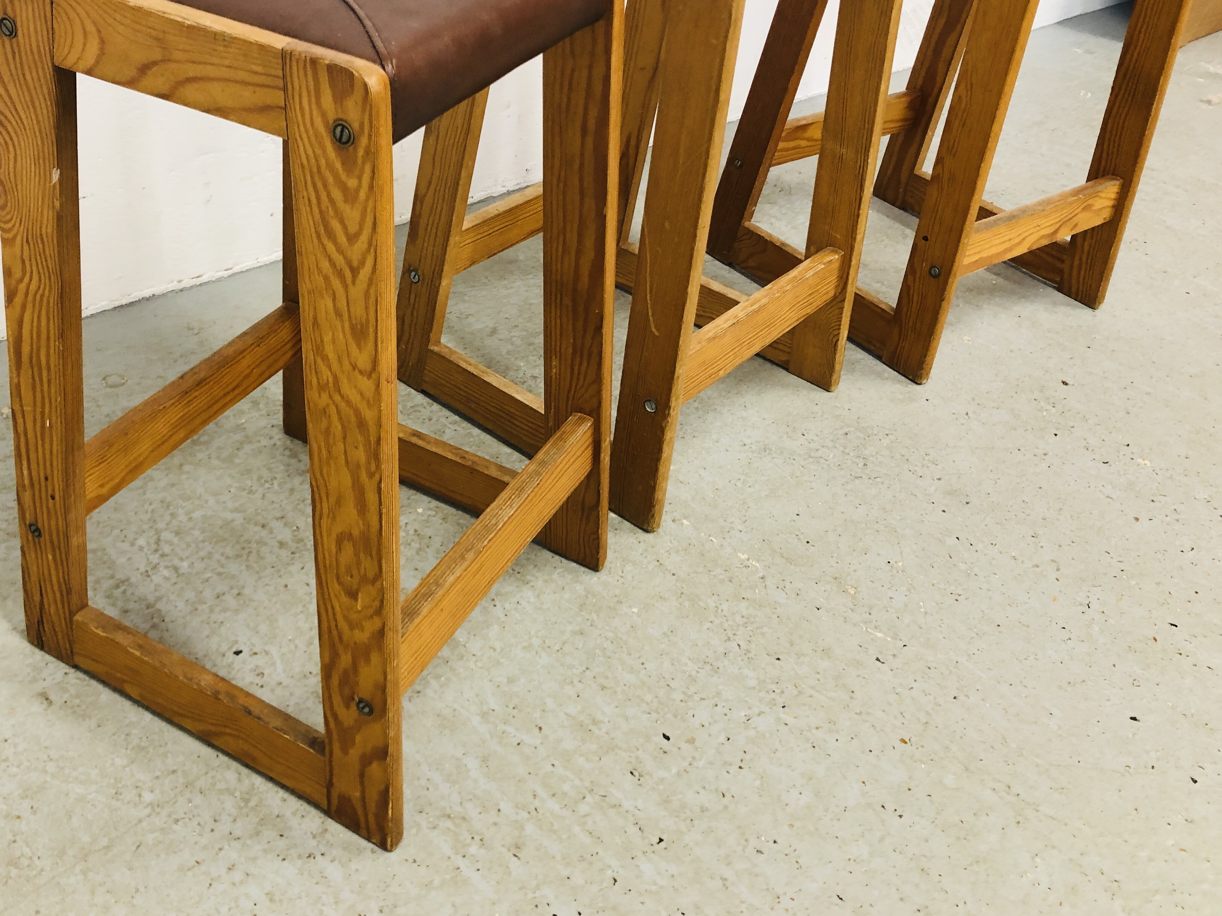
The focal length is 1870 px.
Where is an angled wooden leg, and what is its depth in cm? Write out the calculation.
Pixel: (351, 424)
Edges: (333, 58), (369, 839)
Size in pixels = √((369 − 333)² + (839 − 58)²) = 782 px
Real size ≈ 54.1 cm
Distance from the camera = focal length × real size ÷ size in pixels = 1870 × 54.1 ÷ 782 = 129.4 cm
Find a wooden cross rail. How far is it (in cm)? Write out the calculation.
Pixel: (490, 546)
Edges: (401, 689), (590, 421)
Size in pixels = √((590 − 401)² + (689 − 421)²) = 328 px
Real size ≈ 27.0 cm
Distance from the camera = focal length × real size ÷ size in pixels = 1870 × 27.0 ÷ 328 = 153.9 cm
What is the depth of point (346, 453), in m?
1.311
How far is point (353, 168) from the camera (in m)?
1.216
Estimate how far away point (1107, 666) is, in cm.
169.2
